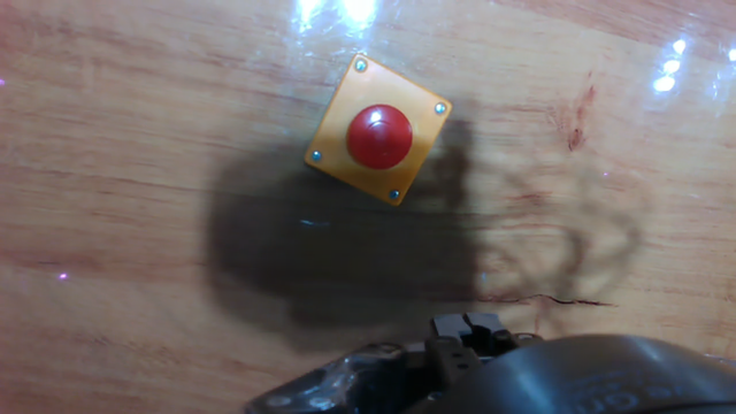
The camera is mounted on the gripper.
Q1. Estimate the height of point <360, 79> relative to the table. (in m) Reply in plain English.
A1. Relative to the table, the height of point <360, 79> is 0.063 m.

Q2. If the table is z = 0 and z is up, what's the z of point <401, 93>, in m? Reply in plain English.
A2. Relative to the table, the height of point <401, 93> is 0.064 m.

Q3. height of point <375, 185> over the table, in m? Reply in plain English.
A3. Measured up from the table, point <375, 185> is at 0.066 m.

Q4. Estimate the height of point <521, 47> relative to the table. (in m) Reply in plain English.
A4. Relative to the table, the height of point <521, 47> is 0.000 m.

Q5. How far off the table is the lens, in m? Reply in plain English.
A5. The camera is 0.399 m above the table.

